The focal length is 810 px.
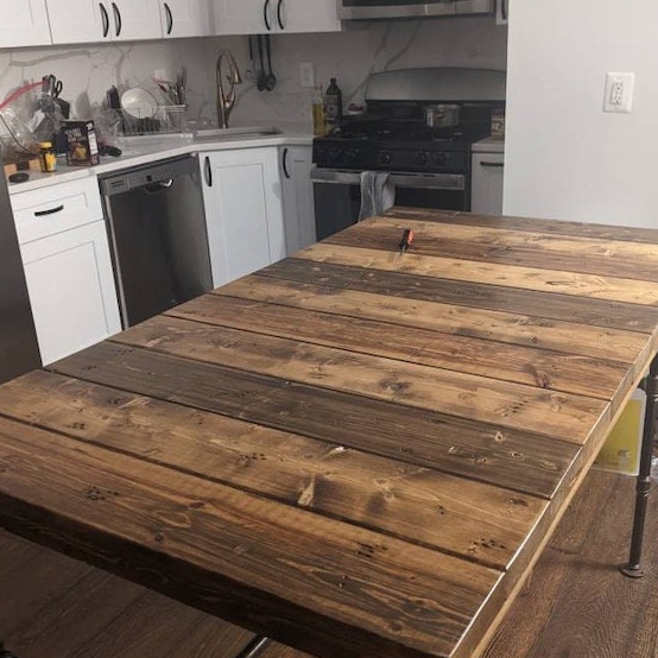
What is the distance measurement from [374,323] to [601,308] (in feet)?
1.45

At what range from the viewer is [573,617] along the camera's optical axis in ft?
6.50

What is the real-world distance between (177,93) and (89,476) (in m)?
3.65

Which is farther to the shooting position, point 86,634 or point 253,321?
point 86,634

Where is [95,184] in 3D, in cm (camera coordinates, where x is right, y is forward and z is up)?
(-95, 329, 59)

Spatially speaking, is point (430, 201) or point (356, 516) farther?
point (430, 201)

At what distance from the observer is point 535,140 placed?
283cm

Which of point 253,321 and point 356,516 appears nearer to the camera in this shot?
point 356,516

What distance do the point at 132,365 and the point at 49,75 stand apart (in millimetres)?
2862

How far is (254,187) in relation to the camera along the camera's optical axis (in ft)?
13.3

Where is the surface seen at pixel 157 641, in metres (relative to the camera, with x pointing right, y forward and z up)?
(-0.42, 1.98, -0.76)

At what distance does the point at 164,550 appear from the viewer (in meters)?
0.90

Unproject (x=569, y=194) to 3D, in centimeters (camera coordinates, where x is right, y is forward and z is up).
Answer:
(85, 284, 48)

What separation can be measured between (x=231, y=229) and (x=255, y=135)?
0.51 m

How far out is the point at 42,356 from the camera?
317cm

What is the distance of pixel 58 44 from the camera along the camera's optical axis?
3.60m

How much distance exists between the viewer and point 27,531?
1.04 m

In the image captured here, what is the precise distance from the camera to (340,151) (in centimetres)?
378

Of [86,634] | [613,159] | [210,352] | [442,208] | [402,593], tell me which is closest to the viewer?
[402,593]

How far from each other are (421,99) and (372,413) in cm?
327

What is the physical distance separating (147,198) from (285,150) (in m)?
0.81

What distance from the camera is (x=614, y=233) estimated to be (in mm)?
2061

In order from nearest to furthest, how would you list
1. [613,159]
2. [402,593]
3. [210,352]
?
[402,593], [210,352], [613,159]
